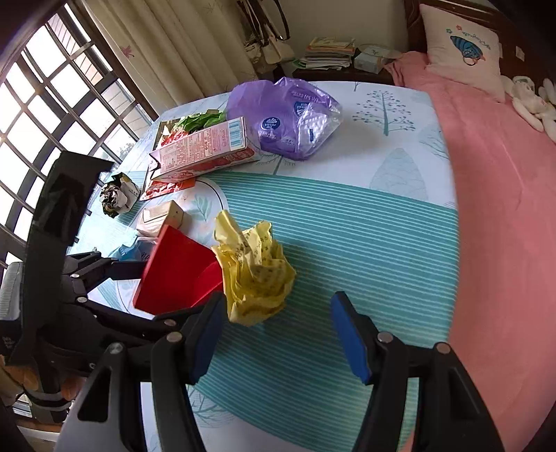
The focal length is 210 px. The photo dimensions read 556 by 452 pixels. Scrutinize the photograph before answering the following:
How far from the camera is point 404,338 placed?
0.122 meters

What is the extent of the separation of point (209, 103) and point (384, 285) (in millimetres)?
480

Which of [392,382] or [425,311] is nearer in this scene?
[392,382]

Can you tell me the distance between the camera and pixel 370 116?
0.740ft

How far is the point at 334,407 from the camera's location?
0.114 meters

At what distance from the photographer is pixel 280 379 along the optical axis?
0.135 m

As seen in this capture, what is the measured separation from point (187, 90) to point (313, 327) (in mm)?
761

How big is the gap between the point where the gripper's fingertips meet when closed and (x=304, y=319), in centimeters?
3.7

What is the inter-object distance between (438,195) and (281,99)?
0.199 meters

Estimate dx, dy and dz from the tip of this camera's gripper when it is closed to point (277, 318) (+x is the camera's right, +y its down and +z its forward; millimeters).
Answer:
(-3, 25, 28)

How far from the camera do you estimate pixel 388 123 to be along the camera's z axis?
21.3 centimetres

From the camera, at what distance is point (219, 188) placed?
240 mm

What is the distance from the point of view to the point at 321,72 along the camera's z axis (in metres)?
0.677

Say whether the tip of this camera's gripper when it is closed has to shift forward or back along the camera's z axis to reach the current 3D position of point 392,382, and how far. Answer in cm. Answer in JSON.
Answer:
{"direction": "back", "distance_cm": 7.9}

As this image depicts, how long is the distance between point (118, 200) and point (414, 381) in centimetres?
42.8

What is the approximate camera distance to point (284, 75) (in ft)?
3.037

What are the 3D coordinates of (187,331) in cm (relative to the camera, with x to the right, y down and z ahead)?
(-4.0, 4.0, 8.0)

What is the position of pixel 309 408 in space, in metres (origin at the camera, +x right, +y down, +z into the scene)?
(0.022, 0.125, 0.119)

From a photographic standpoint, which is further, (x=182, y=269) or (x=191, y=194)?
(x=191, y=194)

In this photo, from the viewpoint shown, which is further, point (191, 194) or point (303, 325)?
point (191, 194)

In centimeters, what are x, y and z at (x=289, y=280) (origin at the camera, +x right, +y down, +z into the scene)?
(0.7, 2.8, 14.3)

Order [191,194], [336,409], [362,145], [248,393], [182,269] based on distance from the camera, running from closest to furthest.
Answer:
1. [336,409]
2. [248,393]
3. [182,269]
4. [362,145]
5. [191,194]

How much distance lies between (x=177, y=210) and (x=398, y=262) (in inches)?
9.17

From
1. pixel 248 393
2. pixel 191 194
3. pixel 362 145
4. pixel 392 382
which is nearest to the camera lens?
pixel 392 382

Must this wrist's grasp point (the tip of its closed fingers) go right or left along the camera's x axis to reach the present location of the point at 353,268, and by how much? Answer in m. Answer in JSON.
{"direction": "right", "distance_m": 0.057}

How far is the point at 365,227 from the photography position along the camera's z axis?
0.551ft

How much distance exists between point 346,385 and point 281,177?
202 mm
